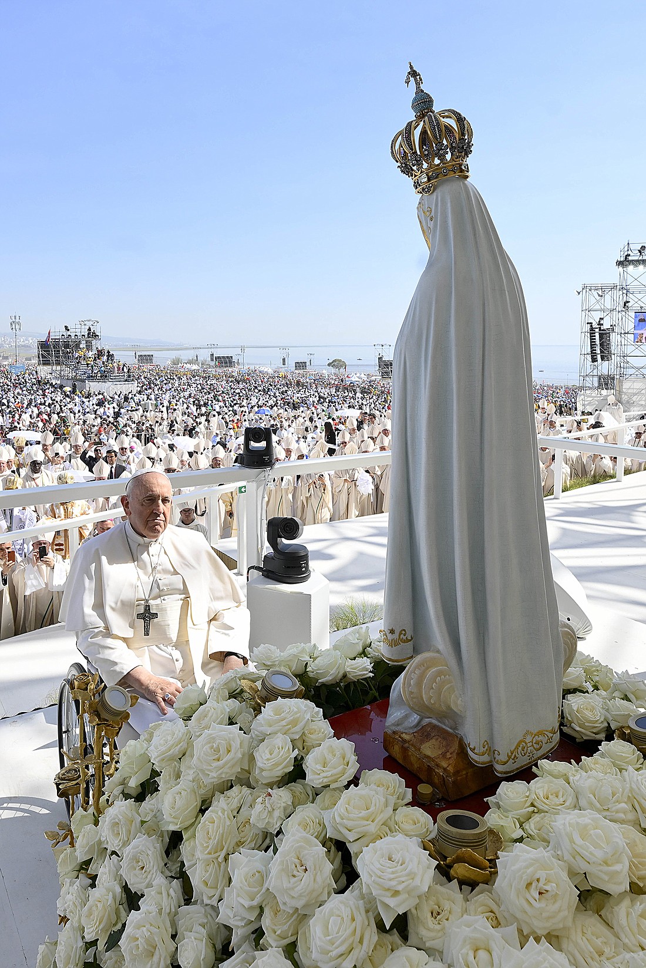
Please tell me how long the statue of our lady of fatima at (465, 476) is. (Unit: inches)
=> Approx. 54.7 in.
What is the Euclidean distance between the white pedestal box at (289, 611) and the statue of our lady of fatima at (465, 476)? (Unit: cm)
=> Approx. 148.0 cm.
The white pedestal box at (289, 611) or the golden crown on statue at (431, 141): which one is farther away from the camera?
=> The white pedestal box.
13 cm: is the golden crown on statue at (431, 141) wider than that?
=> Yep.
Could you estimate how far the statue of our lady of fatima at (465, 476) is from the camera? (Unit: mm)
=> Approx. 1648 mm.
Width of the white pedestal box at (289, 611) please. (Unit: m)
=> Approx. 0.283 m.
